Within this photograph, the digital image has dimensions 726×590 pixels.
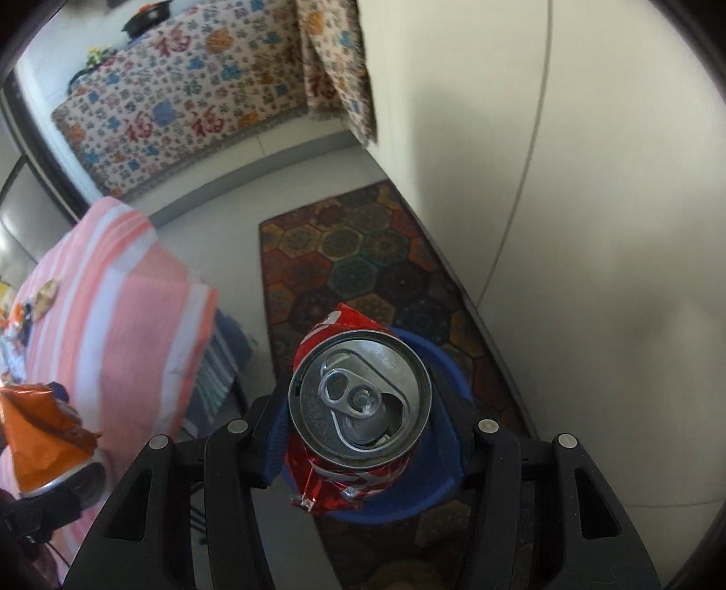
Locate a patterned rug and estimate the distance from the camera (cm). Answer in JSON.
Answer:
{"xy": [363, 254], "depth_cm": 75.8}

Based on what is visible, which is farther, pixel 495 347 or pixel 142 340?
pixel 495 347

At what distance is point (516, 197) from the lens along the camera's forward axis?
0.295 meters

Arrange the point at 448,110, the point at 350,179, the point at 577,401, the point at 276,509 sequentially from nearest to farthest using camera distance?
1. the point at 577,401
2. the point at 448,110
3. the point at 276,509
4. the point at 350,179

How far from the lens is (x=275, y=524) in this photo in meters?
0.465

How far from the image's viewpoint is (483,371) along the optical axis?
556 mm

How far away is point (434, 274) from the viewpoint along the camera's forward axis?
69.7 centimetres

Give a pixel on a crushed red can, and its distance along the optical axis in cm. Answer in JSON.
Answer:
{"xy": [359, 409], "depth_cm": 10.1}

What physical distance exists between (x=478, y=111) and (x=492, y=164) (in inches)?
2.94

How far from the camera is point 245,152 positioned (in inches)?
35.51

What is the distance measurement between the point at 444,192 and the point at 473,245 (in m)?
0.116

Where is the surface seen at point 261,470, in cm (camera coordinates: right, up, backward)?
(-2.7, -4.7, -6.5)

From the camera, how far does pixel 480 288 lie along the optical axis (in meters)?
0.487

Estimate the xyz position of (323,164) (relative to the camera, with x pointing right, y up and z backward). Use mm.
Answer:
(-142, 547, -1019)

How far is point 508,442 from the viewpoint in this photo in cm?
6.9

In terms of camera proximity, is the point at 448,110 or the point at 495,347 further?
the point at 495,347

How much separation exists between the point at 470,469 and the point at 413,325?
57.8 cm

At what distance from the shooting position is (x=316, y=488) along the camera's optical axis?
0.092 meters

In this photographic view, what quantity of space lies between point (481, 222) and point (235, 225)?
826 millimetres
